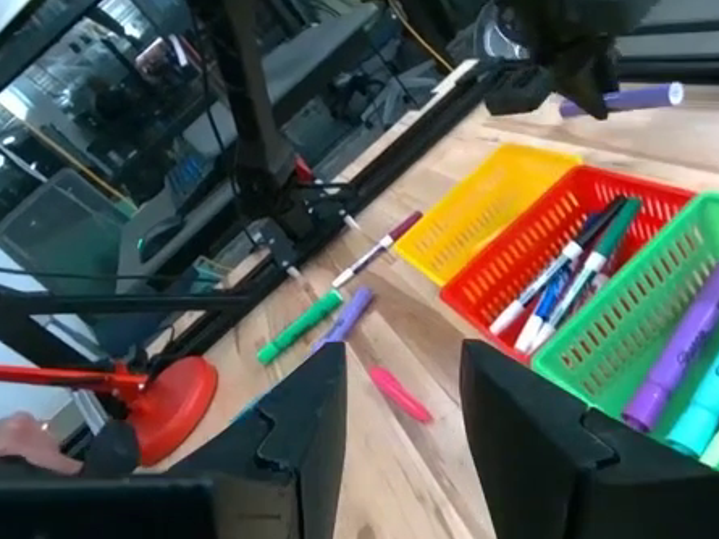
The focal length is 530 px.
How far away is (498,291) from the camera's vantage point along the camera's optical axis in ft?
1.372

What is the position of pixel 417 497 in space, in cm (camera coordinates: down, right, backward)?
(15.9, 4.0, -36.2)

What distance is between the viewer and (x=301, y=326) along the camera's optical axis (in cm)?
60.8

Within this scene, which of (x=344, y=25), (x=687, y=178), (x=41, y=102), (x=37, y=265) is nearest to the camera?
(x=687, y=178)

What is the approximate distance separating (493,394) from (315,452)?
0.031 metres

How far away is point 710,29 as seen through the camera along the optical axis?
6.945ft

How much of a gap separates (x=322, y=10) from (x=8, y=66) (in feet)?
6.526

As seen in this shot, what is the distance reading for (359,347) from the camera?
1.731 ft

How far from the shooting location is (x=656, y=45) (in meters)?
2.285

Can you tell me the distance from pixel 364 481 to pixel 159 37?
3.693 meters

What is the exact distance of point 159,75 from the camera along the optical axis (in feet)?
11.394

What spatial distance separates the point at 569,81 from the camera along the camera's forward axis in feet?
1.426

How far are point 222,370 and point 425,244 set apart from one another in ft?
1.107

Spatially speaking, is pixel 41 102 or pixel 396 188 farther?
pixel 41 102

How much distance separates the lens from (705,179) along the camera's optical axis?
1.306 ft

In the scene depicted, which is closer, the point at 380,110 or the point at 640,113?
the point at 640,113

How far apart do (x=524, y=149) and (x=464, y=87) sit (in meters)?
0.345

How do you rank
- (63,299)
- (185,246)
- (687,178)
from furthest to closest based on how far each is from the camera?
(185,246)
(63,299)
(687,178)

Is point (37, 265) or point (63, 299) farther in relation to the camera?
point (37, 265)

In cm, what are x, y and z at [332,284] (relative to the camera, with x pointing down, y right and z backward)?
(1.9, -3.4, -64.1)

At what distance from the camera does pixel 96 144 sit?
3458 mm

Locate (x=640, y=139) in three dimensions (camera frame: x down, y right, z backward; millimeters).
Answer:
(-119, 257, -476)

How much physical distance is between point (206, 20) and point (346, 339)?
0.354m
